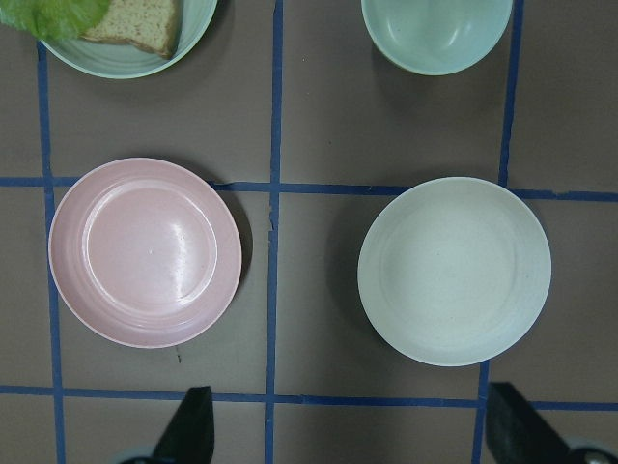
lateral offset of the light blue plate at (432, 38) from the gripper fingers?
a: 0.110m to the right b: 0.110m to the left
a
lateral offset of the pink plate at (145, 242) from the gripper fingers?
a: 0.196m to the right b: 0.196m to the left
b
From where this photo was taken, how far away is the light blue plate at (432, 38)?
a: 0.455m b: 0.698m c: 1.070m
a
How far ahead of your fingertips is the pink plate at (145, 242), counting only the way the gripper faces?
a: 0.204m b: 0.334m
b
